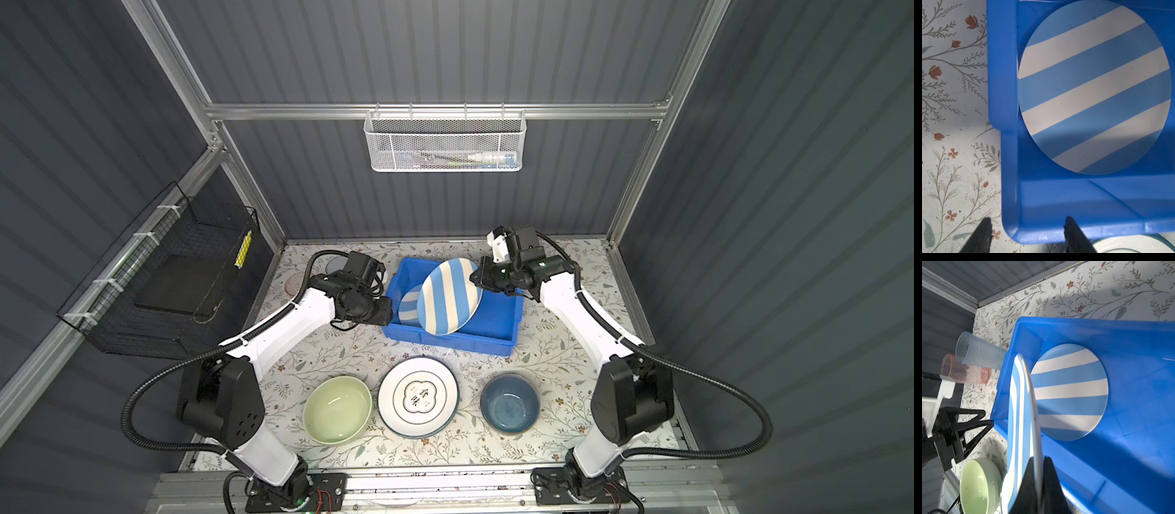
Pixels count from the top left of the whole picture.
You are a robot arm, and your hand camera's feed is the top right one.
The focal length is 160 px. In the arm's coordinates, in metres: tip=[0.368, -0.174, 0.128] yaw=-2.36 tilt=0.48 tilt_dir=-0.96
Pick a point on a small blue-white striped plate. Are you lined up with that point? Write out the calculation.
Small blue-white striped plate: pixel (1094, 87)
Spot straight below the gripper: (1022, 214)
Offset right in the picture ~ 0.100 m
Offset up in the picture ~ 0.111 m
Picture right, in the arm's axes = (cos(yaw), sin(yaw)) = (cos(-2.36), sin(-2.36)) = (-0.710, -0.704)
Picture up, in the arm's axes = (-sin(yaw), cos(yaw)) = (0.704, -0.710)
Move = offset right * picture right + offset up * picture up = 0.100 * (-0.710, -0.704) + 0.111 * (0.704, -0.710) = (0.007, -0.149) m
New position = tip + move = (0.368, -0.174) + (0.007, -0.149) = (0.375, -0.323) m
Length of the move = sqrt(0.007**2 + (-0.149)**2) = 0.149 m
Lined up (within 0.02 m)? 0.149 >= 0.02, so no
